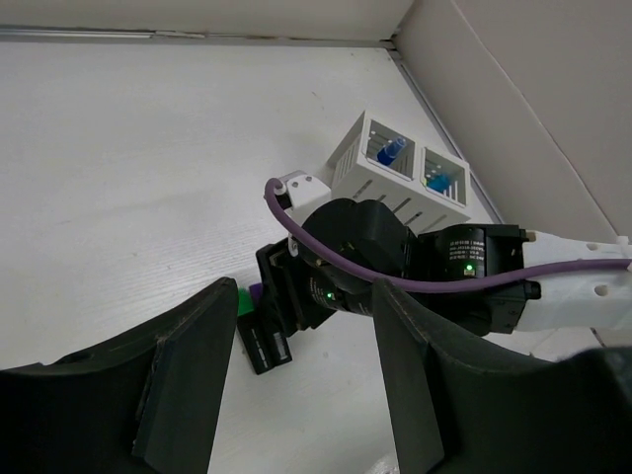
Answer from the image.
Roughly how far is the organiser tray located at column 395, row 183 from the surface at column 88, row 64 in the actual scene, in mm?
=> Roughly 458 mm
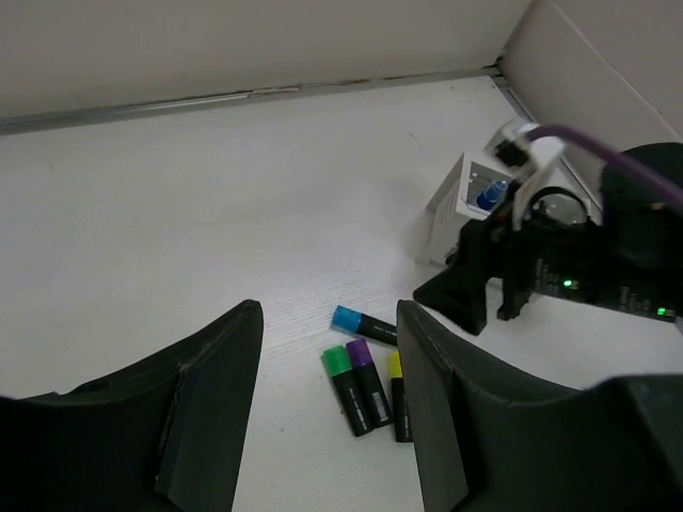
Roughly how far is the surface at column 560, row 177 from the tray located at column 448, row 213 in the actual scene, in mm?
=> Roughly 375 mm
